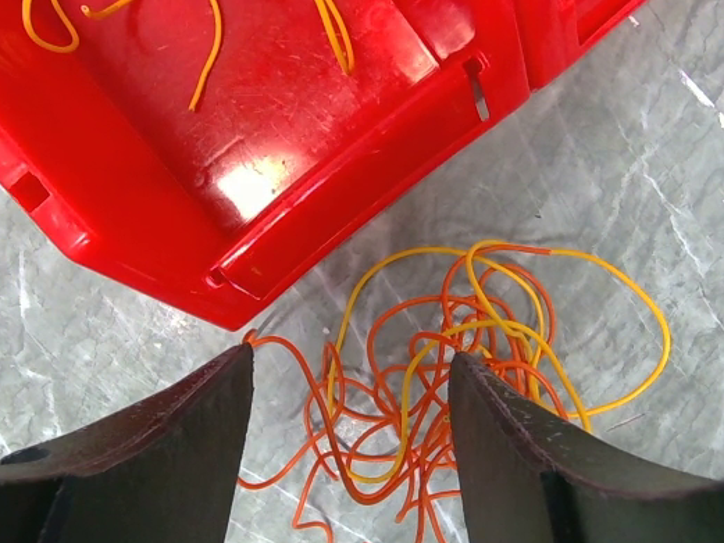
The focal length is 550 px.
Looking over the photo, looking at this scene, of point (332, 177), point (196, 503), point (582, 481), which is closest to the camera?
point (582, 481)

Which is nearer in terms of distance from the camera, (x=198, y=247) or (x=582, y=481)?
(x=582, y=481)

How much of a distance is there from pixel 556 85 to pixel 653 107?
0.04 m

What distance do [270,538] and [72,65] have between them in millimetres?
190

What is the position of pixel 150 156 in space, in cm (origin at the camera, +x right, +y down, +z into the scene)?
(-7.3, -4.0, 19.1)

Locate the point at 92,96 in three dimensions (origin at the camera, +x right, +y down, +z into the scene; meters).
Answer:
(-0.086, -0.056, 0.177)

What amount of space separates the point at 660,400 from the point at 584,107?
119 mm

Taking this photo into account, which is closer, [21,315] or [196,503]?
[196,503]

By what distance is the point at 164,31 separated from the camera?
19.0 centimetres

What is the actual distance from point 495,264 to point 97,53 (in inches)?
6.25

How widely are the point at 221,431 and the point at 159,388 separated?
10.6cm

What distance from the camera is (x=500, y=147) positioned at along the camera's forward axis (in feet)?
0.65

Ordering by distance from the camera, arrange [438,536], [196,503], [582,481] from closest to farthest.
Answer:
[582,481]
[196,503]
[438,536]

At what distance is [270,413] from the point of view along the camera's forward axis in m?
0.21

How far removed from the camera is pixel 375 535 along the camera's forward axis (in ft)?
0.72

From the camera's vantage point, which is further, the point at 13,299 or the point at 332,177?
the point at 13,299

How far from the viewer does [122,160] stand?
16.5 centimetres

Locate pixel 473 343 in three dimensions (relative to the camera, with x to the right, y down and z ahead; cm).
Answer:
(4.2, 2.8, 20.5)

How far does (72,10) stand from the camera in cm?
18.9

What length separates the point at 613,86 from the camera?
19.5 centimetres

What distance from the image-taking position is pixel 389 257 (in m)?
0.20

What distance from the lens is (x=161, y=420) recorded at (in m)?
0.09

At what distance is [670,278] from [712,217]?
0.03m
